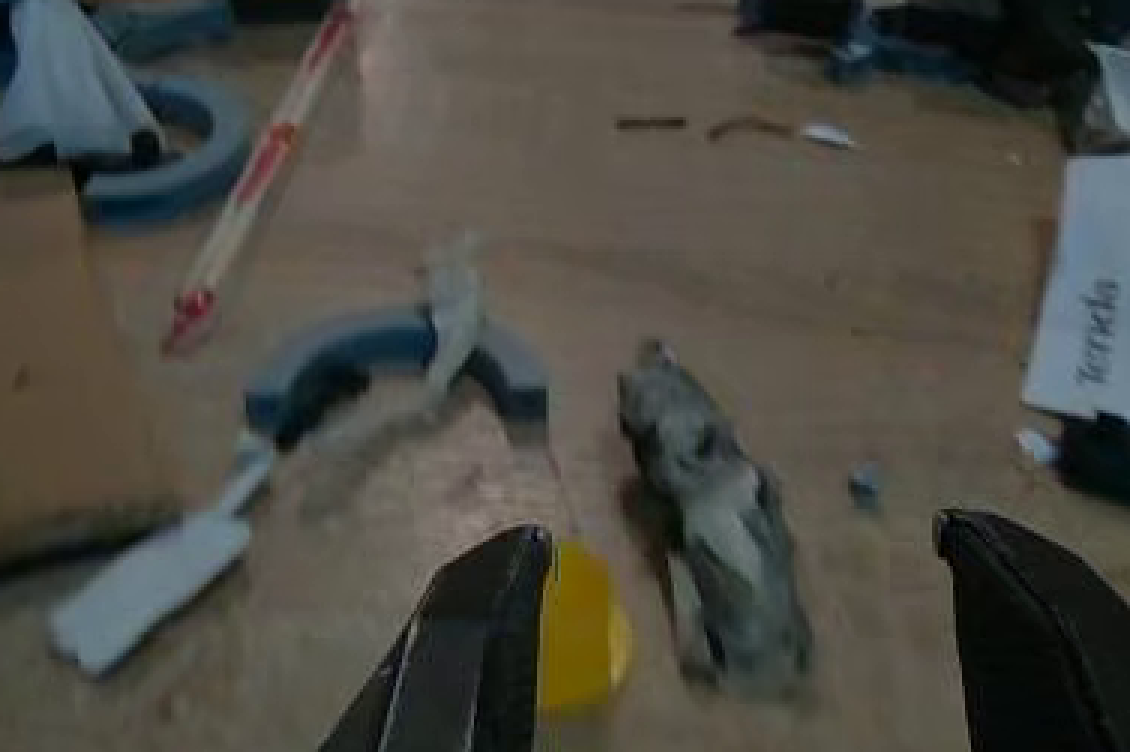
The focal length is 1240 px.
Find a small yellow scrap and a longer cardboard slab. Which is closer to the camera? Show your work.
Small yellow scrap: at (579, 621), depth ≈ 22.7 cm
Longer cardboard slab: at (31, 367), depth ≈ 27.9 cm
Compare the depths: 22.7 < 27.9
Answer: small yellow scrap
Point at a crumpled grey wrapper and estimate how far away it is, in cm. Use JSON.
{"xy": [708, 504], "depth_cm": 24.6}
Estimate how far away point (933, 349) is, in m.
0.325
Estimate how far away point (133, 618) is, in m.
0.227
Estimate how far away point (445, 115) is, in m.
0.399
